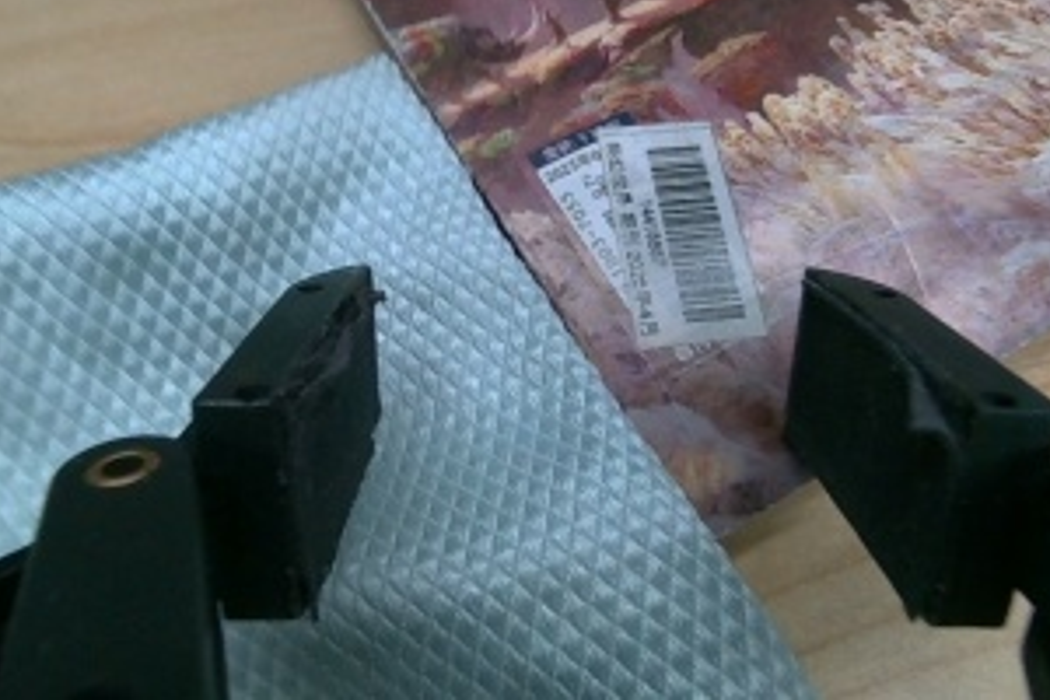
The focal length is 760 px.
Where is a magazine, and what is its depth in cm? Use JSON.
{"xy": [883, 68], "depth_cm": 14.2}
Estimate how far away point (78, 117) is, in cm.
13.4
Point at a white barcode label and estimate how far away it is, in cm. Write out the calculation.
Position in the image: (687, 274)
Endpoints: (621, 243), (735, 222)
Apparent span = sqrt((735 - 621)^2 + (243 - 222)^2) = 116 px
Actual span: about 2.0 cm
Distance from the camera = focal length * actual span / apparent span = 760 * 2.0 / 116 = 13.1 cm
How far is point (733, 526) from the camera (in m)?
0.105
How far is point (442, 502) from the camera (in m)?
0.090
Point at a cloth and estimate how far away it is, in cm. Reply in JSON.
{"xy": [8, 327], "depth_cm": 11.2}
